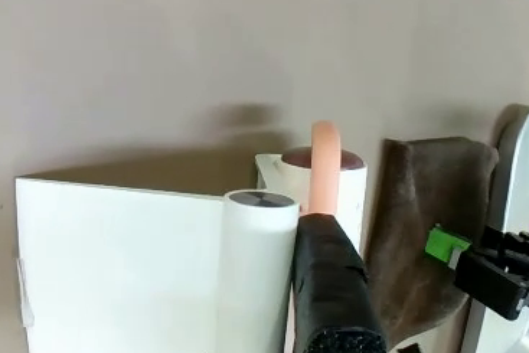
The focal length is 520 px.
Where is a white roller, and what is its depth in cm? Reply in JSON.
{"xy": [260, 218], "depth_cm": 16.8}
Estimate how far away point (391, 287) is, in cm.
37.9
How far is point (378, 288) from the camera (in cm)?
36.9
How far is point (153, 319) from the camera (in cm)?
19.7
